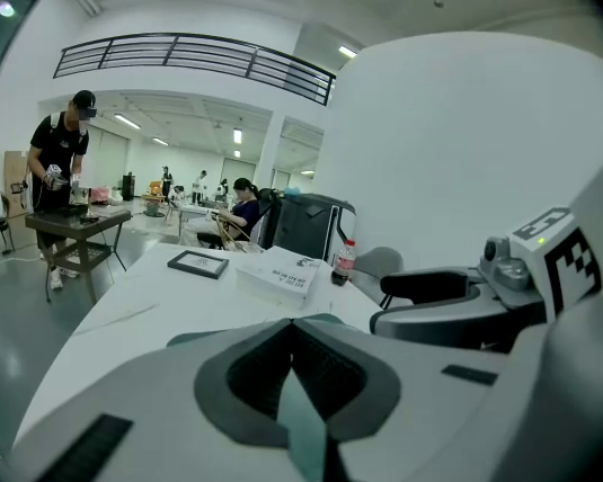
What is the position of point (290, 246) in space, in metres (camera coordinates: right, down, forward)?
(-0.096, 0.044, 1.453)

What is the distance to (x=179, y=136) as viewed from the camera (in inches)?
145.86

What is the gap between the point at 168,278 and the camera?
34.3cm

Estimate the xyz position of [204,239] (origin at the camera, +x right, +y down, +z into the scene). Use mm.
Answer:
(-973, -13, 1553)

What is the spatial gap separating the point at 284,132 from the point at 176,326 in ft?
12.389

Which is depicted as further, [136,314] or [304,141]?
[304,141]

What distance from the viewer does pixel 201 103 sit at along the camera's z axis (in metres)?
2.221

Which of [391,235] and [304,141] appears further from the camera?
[304,141]

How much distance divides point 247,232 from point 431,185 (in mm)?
1694

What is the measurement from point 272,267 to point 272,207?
5.348 ft

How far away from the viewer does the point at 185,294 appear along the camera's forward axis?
320 mm

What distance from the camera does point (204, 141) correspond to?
395.8 cm

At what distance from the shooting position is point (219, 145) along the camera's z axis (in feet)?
14.113

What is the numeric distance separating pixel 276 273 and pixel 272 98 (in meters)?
2.995

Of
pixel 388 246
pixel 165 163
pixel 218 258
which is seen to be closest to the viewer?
pixel 218 258

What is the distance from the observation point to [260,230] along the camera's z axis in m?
2.370

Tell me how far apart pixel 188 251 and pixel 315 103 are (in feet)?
10.291

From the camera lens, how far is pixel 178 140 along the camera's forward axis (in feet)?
12.308

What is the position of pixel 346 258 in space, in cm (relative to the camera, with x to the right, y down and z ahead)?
(14.8, 5.7, 55.0)

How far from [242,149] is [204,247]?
383.4 cm

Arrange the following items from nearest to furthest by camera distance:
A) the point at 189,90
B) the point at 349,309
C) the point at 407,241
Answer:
the point at 349,309, the point at 407,241, the point at 189,90

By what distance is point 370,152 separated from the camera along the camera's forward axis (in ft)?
5.475

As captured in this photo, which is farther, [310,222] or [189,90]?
[189,90]
